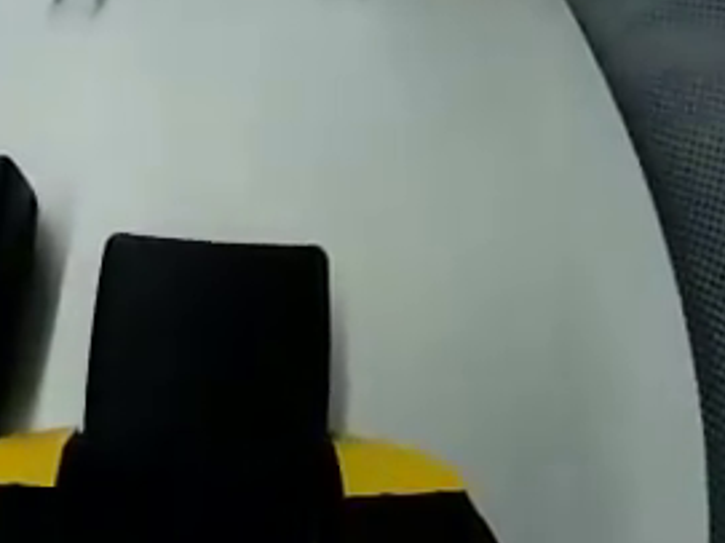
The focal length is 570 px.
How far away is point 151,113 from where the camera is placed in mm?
164

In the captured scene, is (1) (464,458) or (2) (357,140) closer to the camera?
(1) (464,458)

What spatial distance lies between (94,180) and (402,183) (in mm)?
94

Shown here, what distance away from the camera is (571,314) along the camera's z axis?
175mm

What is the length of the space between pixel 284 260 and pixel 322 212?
51 millimetres

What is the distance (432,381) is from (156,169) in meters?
0.100

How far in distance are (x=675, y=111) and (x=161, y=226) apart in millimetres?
209

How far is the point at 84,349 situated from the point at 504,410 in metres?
0.116

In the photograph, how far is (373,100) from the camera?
188 mm

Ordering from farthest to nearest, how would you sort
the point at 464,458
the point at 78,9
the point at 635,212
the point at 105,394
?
the point at 635,212
the point at 78,9
the point at 464,458
the point at 105,394

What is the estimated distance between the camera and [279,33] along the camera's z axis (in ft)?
0.626

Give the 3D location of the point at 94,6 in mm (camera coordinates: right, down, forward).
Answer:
(-96, -98, 176)

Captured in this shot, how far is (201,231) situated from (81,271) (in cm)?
3.6

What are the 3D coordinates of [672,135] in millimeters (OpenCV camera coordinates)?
(137, -48, 213)

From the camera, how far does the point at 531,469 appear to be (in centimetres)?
15.2

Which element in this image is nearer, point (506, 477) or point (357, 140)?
point (506, 477)

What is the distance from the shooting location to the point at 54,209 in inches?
5.64

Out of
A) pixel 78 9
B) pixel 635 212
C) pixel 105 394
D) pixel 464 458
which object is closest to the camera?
pixel 105 394

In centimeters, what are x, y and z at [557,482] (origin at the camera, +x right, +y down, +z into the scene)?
(6.0, 6.3, 15.3)

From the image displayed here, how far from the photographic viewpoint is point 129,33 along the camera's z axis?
17.5 centimetres

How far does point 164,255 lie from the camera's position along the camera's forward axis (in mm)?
111

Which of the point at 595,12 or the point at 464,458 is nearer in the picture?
the point at 464,458

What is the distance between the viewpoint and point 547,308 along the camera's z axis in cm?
17.4
